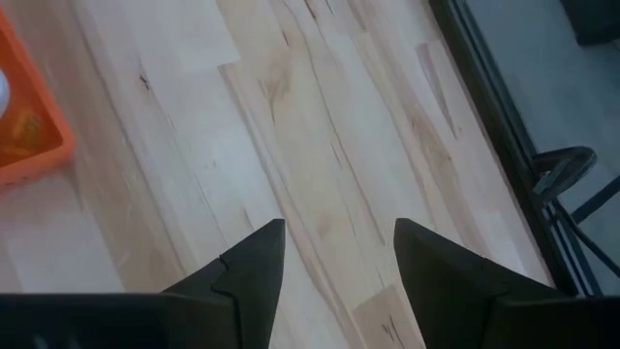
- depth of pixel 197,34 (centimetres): 23.9
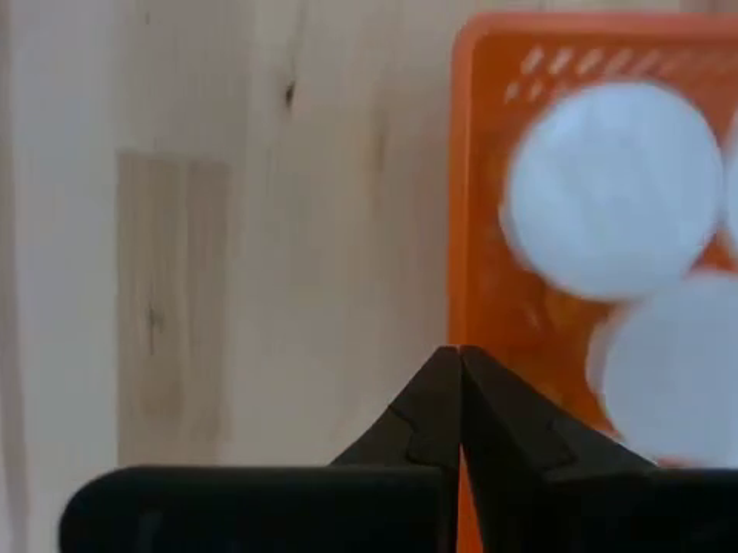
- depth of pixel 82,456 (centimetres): 20.4
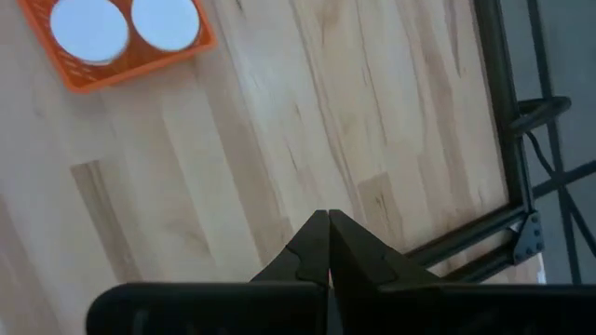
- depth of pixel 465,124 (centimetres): 39.6
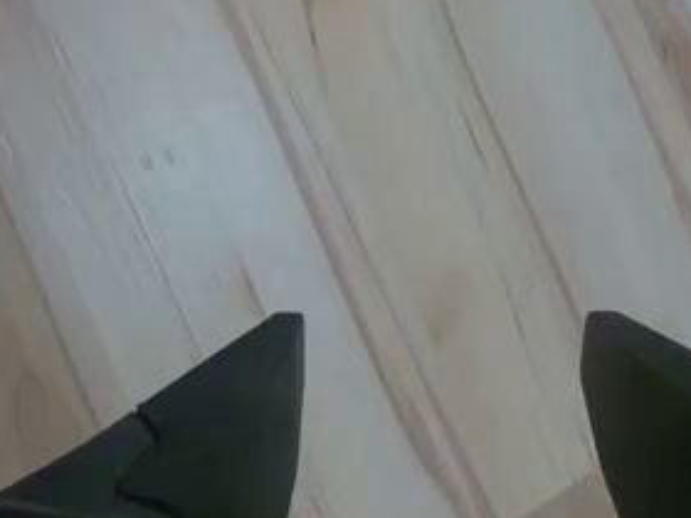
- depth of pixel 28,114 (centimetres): 21.9
